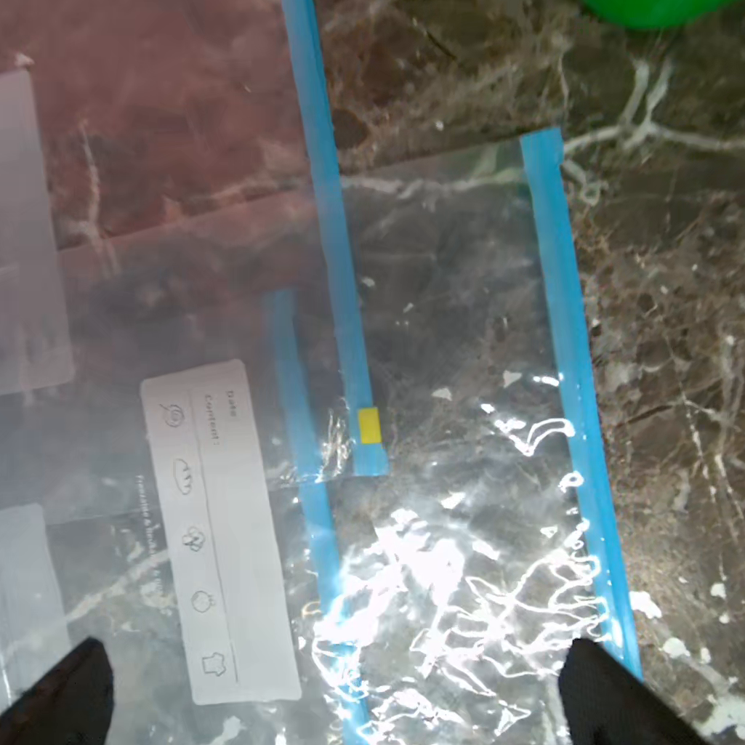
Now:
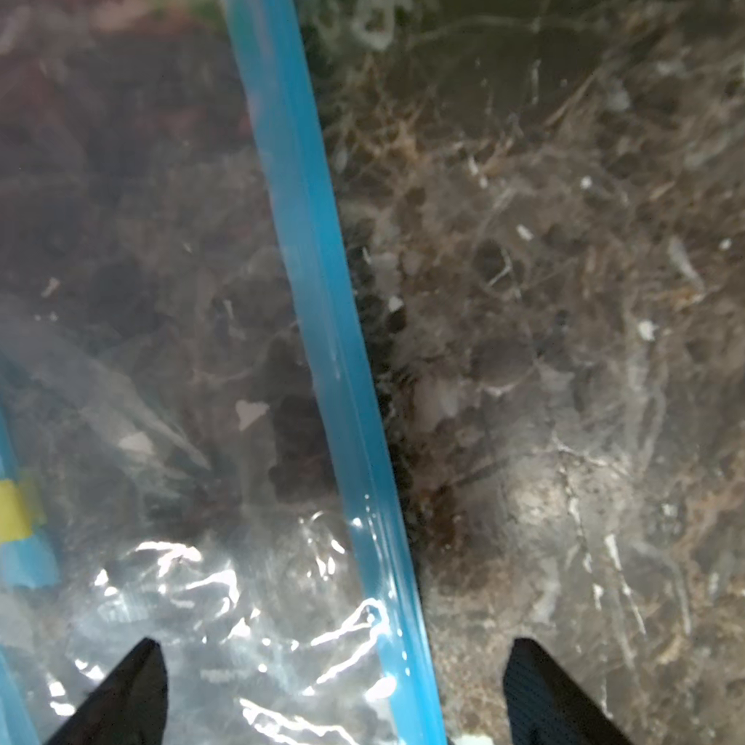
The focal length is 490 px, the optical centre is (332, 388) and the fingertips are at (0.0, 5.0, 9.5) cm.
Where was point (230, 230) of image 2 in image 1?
[511, 281]
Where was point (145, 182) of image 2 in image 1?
[468, 258]
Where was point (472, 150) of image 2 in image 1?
[637, 250]
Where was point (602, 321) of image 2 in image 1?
[706, 334]
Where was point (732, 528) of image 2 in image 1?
out of view
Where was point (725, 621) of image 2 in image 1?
out of view
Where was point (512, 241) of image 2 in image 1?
[658, 293]
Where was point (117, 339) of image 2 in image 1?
[440, 337]
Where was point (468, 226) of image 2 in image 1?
[634, 285]
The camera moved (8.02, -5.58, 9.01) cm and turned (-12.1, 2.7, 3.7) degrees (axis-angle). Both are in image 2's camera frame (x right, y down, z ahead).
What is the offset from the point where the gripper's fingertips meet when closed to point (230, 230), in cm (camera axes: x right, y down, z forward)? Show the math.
Same point in image 1: (511, 281)
Lens distortion: small
Corrected for the turn = (511, 281) rotated by (12.1, -2.7, -3.7) degrees = (486, 157)
Disparity in x = 486 - 230 = 256 px
Pixels from centre = 486 - 332 = 154 px
Depth = (focal length · move right - pixels from centre · move ahead) / disparity = (490 · 8.02 - 154 · 9.01) / 256 = (3929.8 - 1387.54) / 256 = 2542.26 / 256 = 9.9 cm
Right of the camera ≈ -2.0 cm
Down from the camera ≈ -3.0 cm
Offset = (right, down, depth) - fingertips = (-2.0, -3.0, 9.9) - (0.0, 5.0, 9.5) = (-2.0, -8.0, 0.4) cm
If I closed now, would that point be between the fingertips? no
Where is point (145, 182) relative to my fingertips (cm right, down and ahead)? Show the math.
Same point in image 1: (468, 258)
Lens distortion: small
Corrected for the turn = (468, 258) rotated by (12.1, -2.7, -3.7) degrees = (441, 132)
Disparity in x = 441 - 145 = 296 px
Pixels from centre = 441 - 332 = 109 px
Depth = (focal length · move right - pixels from centre · move ahead) / disparity = (490 · 8.02 - 109 · 9.01) / 296 = (3929.8 - 982.09) / 296 = 2947.71 / 296 = 10.0 cm
Right of the camera ≈ -3.8 cm
Down from the camera ≈ -3.9 cm
Offset = (right, down, depth) - fingertips = (-3.8, -3.9, 10.0) - (0.0, 5.0, 9.5) = (-3.8, -8.9, 0.5) cm
If I closed now, would that point be between the fingertips? no
